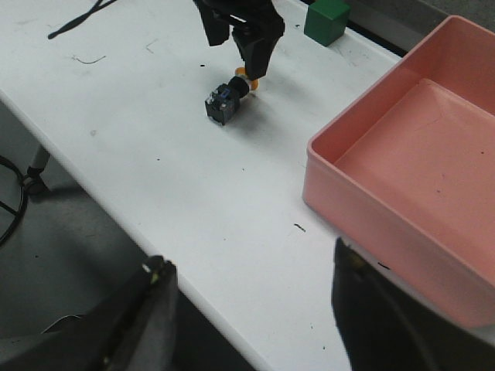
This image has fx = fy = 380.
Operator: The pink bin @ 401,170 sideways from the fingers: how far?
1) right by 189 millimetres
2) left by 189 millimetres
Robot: 1
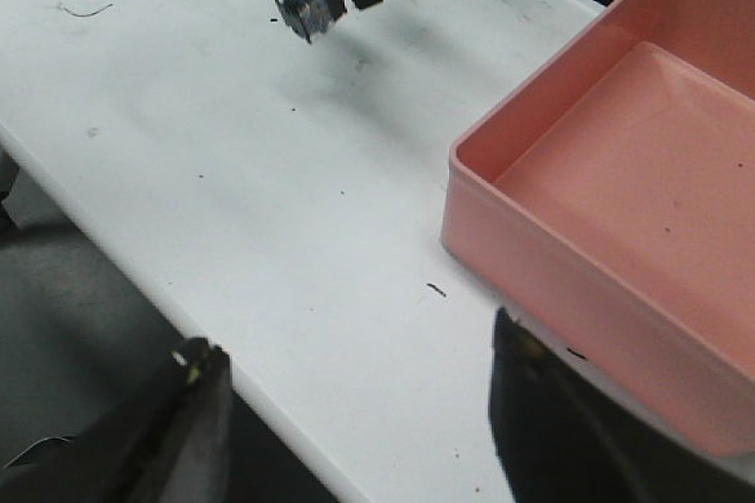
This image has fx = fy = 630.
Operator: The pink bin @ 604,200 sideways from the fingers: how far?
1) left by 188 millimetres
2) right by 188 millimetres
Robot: 2
